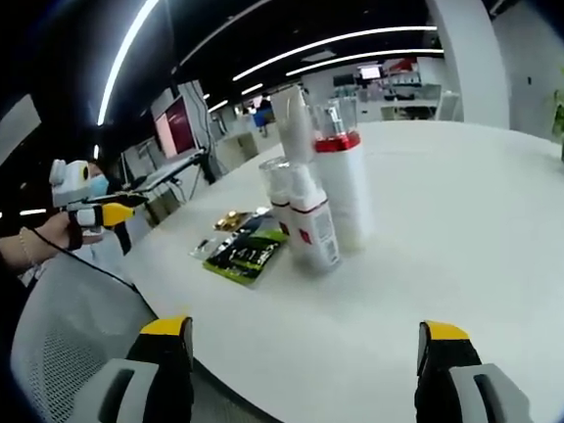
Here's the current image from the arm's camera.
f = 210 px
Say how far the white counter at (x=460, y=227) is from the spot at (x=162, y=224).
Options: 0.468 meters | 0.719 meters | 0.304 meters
0.719 meters
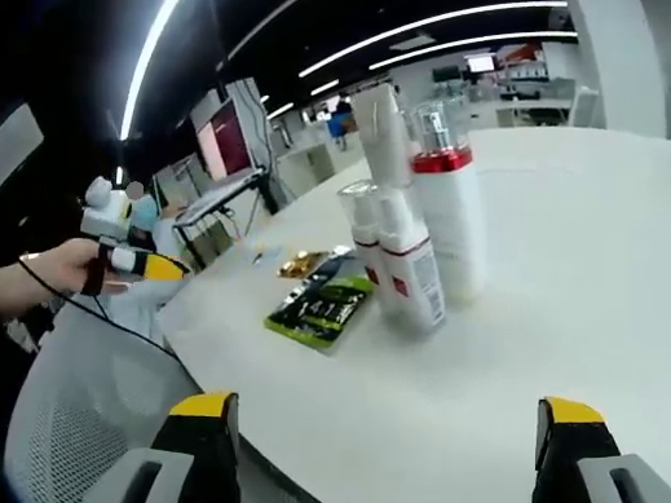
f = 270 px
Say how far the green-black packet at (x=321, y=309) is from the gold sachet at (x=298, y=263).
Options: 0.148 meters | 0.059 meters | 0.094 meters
0.148 meters
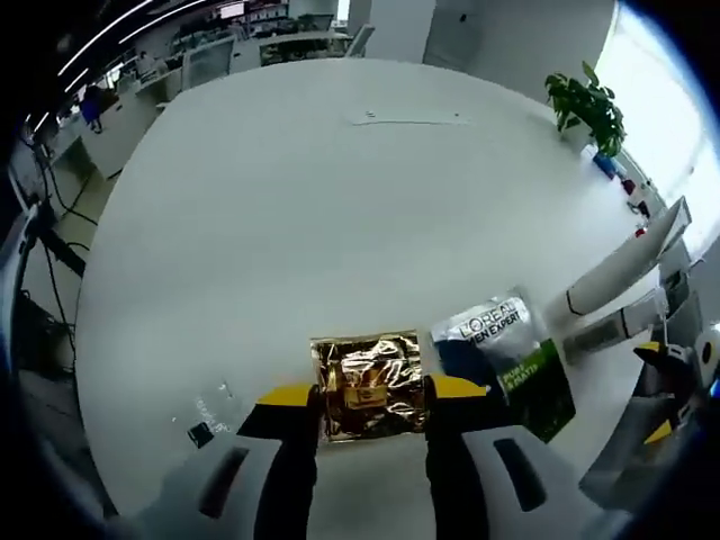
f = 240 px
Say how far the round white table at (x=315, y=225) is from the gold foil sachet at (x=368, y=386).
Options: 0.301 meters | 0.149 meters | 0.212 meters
0.149 meters
